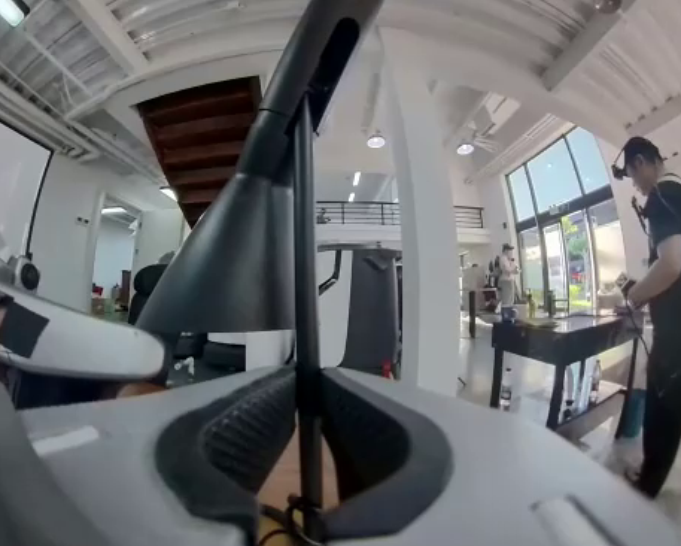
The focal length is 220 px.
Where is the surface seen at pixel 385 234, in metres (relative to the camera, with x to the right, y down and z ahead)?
(1.378, -1.148, 6.824)

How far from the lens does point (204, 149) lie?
184.1cm

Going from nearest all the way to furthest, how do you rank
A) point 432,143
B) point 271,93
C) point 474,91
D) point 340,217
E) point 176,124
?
point 271,93
point 432,143
point 176,124
point 474,91
point 340,217

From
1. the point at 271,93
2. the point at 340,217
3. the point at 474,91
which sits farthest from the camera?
the point at 340,217

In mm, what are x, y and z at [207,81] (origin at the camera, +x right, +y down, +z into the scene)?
(-996, -1507, 1217)

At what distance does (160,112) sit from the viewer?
4.582 feet

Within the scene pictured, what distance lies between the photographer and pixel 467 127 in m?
5.19

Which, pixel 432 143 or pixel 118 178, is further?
pixel 118 178

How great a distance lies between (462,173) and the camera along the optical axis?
6.91 m

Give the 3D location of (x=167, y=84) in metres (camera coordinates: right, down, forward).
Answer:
(-1.338, -1.514, 1.120)

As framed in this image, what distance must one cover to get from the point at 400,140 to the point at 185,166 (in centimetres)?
221.7

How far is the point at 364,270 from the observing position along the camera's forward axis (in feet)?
4.76

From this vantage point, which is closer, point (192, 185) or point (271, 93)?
point (271, 93)

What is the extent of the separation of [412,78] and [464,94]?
4.80 meters

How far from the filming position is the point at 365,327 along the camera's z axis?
4.652ft

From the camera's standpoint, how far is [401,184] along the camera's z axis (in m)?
1.17

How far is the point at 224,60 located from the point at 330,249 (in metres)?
1.59

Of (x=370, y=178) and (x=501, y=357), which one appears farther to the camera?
(x=370, y=178)

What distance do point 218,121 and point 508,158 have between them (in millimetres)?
7583

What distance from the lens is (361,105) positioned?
507.2 cm

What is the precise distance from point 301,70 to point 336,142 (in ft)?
23.18

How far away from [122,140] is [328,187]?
6230mm

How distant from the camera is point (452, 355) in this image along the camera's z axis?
0.98m
